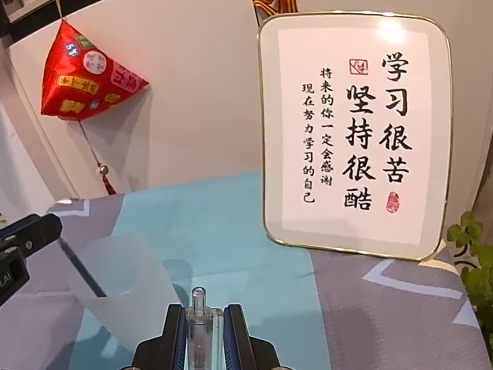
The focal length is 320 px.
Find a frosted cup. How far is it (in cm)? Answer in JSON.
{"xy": [129, 318], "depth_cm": 23.9}
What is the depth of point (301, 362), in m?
0.24
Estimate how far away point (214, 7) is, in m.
0.45
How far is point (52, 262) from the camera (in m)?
0.41
